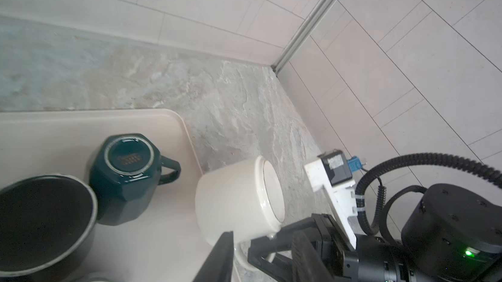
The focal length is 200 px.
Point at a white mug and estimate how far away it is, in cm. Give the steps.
Pixel: (239, 203)
Endpoints: (200, 229), (284, 204)
Apparent size = √((284 − 200)² + (229 − 204)²) = 88 px
True size ≈ 9.5 cm
Distance = focal length × true size ÷ apparent size = 200 × 9.5 ÷ 88 = 21.6 cm
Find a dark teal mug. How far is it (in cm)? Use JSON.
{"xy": [127, 177], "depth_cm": 21.1}
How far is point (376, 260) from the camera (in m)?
0.20
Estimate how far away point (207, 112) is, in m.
0.47
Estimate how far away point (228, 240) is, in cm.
8.6
